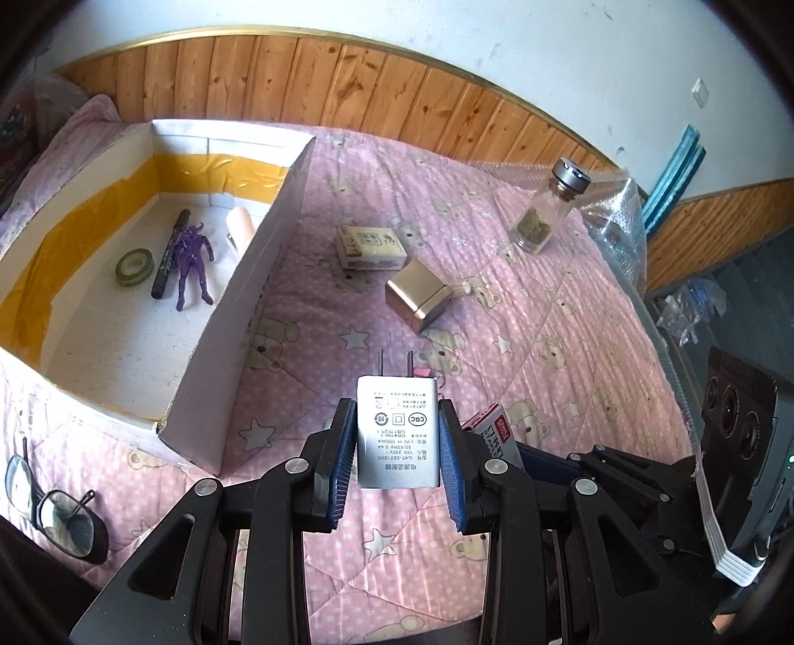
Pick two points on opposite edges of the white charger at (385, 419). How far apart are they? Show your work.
True span ≈ 2.9 cm
Edge pixels: (357, 420), (437, 418)
Span in pixels = √((437 - 357)² + (420 - 418)²) = 80 px
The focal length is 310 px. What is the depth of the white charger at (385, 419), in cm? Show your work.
Depth = focal length × true span / span in pixels = 310 × 2.9 / 80 = 11.2 cm
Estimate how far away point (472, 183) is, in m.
0.607
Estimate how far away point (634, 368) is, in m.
0.445
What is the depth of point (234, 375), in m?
0.200
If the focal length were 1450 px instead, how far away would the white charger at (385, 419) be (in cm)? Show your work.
Depth = focal length × true span / span in pixels = 1450 × 2.9 / 80 = 52.6 cm
